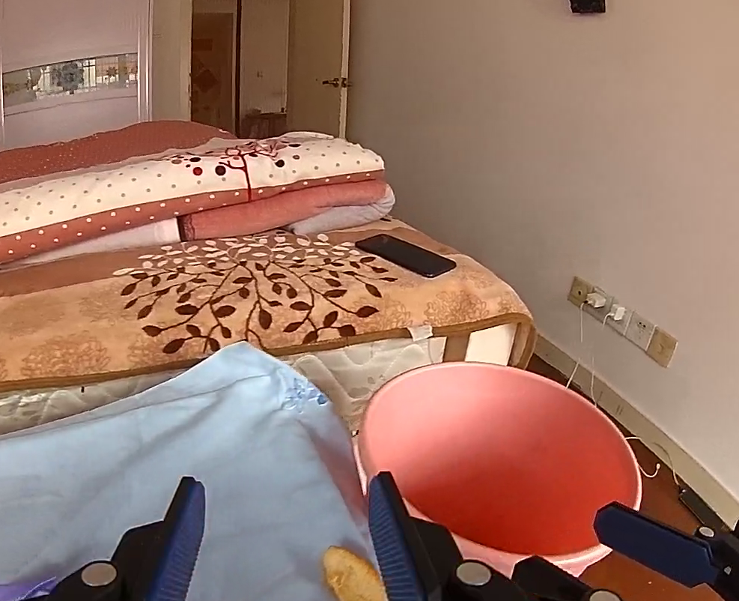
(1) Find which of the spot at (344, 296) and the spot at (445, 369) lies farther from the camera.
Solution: The spot at (344, 296) is deeper.
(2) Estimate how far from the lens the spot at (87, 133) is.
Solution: The camera is 2108 millimeters from the spot at (87, 133).
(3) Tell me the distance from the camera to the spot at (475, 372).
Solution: The camera is 410 millimeters from the spot at (475, 372).
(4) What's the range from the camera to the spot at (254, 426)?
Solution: 342 millimeters, roughly.
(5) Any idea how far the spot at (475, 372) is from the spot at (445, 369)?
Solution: 30 millimeters or so.
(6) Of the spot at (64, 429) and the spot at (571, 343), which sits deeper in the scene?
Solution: The spot at (571, 343), I'd say.
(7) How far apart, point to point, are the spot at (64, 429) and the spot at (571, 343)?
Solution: I'd say 1480 millimeters.
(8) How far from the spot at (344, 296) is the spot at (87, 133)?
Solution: Close to 2347 millimeters.
